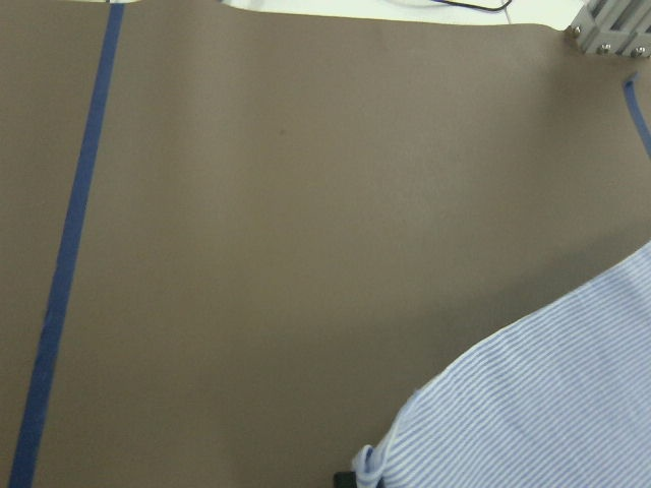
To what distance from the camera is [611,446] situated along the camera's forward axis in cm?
24.1

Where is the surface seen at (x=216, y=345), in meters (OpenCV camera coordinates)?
(-0.057, 0.051, 0.247)

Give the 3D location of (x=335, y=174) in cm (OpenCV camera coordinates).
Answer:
(0.6, -4.7, 30.7)

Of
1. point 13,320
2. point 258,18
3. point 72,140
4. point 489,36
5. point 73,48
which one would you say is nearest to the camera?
point 13,320

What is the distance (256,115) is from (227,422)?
19.7cm

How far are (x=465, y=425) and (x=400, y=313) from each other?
6.8 cm

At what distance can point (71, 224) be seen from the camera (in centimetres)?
26.8

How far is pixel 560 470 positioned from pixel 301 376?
0.444ft

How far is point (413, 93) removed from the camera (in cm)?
35.0

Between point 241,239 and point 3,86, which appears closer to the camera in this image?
point 241,239

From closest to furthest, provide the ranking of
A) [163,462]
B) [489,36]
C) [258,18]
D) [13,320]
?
[163,462] < [13,320] < [258,18] < [489,36]

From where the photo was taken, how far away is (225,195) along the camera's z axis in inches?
11.37

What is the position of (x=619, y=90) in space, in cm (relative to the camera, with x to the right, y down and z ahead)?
(23.8, -12.6, 38.1)

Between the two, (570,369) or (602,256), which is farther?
(602,256)

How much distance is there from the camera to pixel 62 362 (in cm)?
23.3

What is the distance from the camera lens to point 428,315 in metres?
0.269

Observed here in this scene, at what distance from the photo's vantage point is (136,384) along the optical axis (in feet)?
0.764

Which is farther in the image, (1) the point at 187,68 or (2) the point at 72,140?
(1) the point at 187,68

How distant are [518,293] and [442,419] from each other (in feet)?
0.327

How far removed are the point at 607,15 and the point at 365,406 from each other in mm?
345

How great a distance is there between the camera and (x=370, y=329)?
0.856ft

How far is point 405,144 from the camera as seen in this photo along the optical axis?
0.326m

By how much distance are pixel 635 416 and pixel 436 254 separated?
0.444 feet
